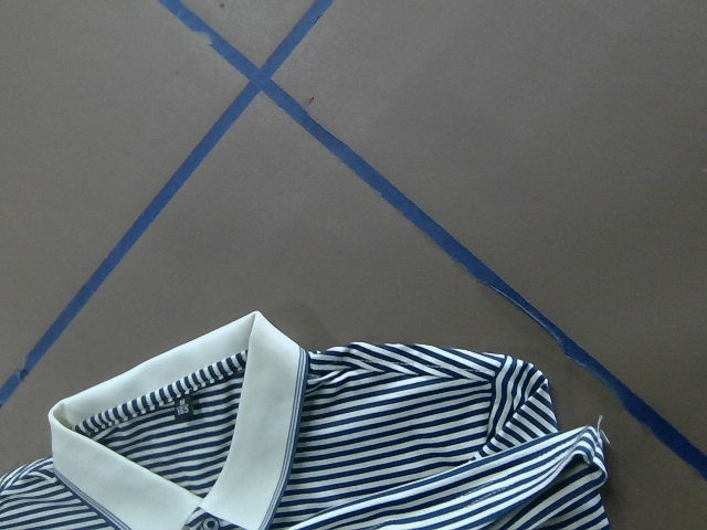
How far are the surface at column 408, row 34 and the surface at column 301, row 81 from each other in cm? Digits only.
7.4
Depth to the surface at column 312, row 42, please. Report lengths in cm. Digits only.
33.2
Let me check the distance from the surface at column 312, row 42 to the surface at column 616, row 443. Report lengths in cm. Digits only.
30.2
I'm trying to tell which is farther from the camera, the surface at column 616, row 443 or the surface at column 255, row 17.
surface at column 255, row 17
